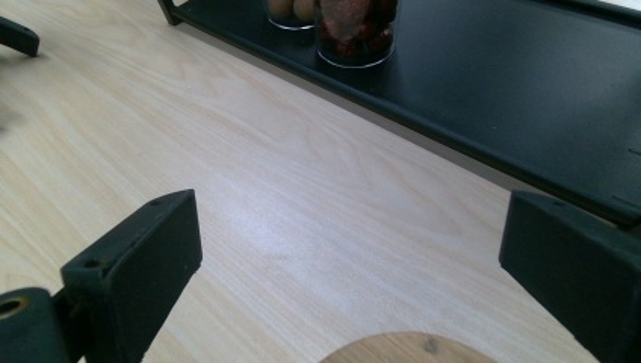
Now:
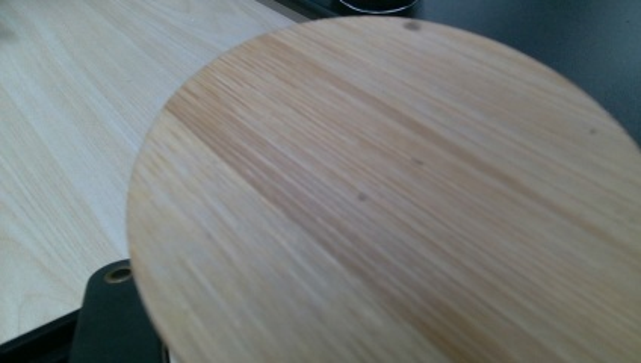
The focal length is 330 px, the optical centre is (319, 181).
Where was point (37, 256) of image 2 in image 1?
hidden
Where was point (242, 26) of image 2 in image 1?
[236, 89]
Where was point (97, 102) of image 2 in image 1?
[114, 178]
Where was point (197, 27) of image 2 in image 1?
[194, 94]
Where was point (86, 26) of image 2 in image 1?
[90, 101]
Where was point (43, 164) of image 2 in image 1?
[75, 246]
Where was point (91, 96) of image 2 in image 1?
[107, 173]
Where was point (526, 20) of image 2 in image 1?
[489, 64]
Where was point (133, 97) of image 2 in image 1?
[147, 170]
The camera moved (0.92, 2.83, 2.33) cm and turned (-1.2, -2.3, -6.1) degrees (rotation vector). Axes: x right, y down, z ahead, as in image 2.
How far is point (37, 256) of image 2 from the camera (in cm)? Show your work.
Same point in image 1: hidden, so can't triangulate
Depth: about 14.5 cm
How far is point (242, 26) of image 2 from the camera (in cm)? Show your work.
Same point in image 1: (236, 89)
Lens distortion: small
Without the rotation = (236, 89) rotated by (1.2, 2.3, 6.1) degrees = (260, 75)
Disparity in y = 75 - 26 = 49 px
Pixels from centre = 75 - 181 = -106 px
Depth = (focal length * move down - pixels from centre * move ahead) / disparity = (330 * 2.83 - (-106) * 2.33) / 49 = (933.9 - (-246.98)) / 49 = 1180.88 / 49 = 24.1 cm
